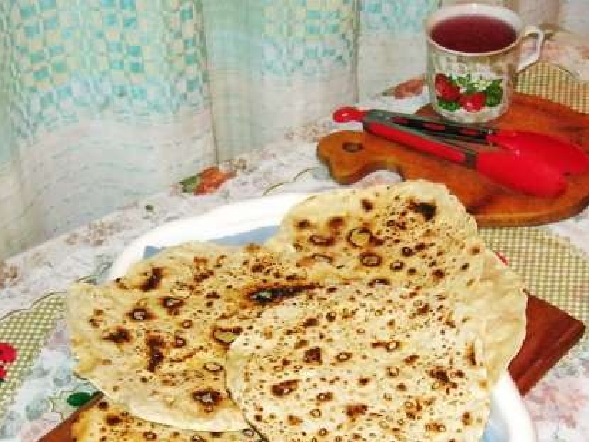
Query: How wide do my fingers need to spread to hold the kitchen tongs? Roughly is fine. Tell me briefly.
Result: Somewhere near 4 cm.
Query: Longest visible extent of the flatbread near (409,255)? Roughly is fine. Tell me briefly.
Result: I'd put the flatbread near (409,255) at 21 cm.
Query: Sanity check: how long is the kitchen tongs really? Roughly is fine. Tell me briefly.
Result: close to 23 cm
Query: Guess how far the white plate is from the lens. Roughly is fine. Tell me briefly.
Result: About 129 cm.
